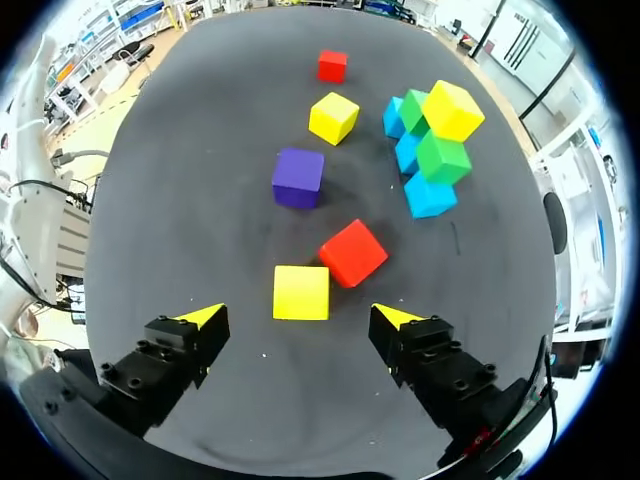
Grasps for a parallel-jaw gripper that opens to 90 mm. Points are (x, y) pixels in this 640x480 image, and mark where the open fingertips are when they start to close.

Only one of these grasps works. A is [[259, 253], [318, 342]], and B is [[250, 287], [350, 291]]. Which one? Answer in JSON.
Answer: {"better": "A", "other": "blocked"}

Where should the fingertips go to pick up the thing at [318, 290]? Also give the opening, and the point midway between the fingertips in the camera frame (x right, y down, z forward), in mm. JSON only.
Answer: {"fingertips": [[265, 240], [341, 337]], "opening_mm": 83, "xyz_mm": [-3, 37, 134]}

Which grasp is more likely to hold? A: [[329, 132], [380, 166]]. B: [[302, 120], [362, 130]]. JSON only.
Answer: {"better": "B", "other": "finger_hits_object"}

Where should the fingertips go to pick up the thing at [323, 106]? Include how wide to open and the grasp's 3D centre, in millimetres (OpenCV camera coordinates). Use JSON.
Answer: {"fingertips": [[309, 111], [357, 139]], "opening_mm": 53, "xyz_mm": [23, -97, 170]}

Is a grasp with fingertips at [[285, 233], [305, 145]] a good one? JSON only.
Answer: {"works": true}

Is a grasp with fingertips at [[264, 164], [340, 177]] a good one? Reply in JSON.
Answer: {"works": true}

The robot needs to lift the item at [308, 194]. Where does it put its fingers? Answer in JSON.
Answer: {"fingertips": [[264, 180], [333, 190]]}

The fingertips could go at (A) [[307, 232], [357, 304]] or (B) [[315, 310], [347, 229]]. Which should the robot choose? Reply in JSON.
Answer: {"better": "A", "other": "blocked"}

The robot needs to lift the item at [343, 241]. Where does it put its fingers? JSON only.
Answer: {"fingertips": [[296, 236], [395, 270]]}

